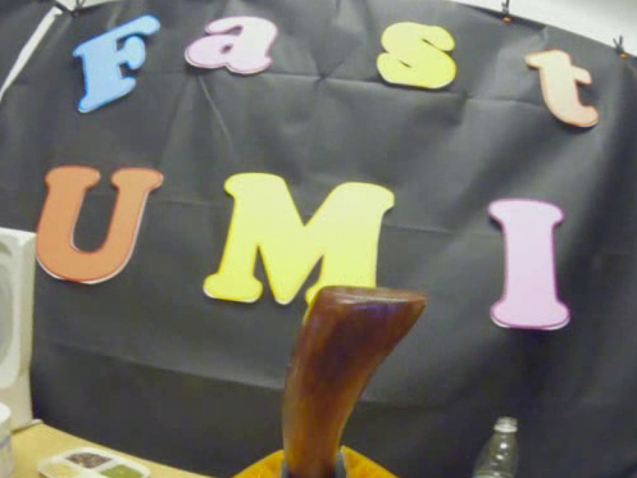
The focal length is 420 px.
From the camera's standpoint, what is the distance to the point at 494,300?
0.765 meters

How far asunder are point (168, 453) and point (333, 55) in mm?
1101

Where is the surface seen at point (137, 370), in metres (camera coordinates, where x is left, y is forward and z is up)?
(0.372, 0.754, -0.298)

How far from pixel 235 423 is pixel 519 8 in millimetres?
1522

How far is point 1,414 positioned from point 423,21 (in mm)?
1305

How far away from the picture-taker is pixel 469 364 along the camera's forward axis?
73.1 cm

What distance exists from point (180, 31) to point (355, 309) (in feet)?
3.903

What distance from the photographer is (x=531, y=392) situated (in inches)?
28.02

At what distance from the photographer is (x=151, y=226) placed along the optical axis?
85.1 cm

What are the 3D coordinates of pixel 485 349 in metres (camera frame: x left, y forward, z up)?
(-0.328, 0.738, -0.235)

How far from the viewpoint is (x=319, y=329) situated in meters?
0.102

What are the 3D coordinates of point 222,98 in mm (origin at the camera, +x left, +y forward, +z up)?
(225, 931, 391)

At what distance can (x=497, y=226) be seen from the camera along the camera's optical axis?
0.821 m

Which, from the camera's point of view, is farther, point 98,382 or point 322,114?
point 322,114

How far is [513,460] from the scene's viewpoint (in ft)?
1.513

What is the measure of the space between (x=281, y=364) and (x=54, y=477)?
48.4cm

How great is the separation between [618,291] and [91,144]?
130.4 centimetres

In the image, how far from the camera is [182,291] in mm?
810

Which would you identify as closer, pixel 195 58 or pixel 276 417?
pixel 276 417

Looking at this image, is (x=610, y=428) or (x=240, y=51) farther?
(x=240, y=51)

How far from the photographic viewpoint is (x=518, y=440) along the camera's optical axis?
0.685 metres
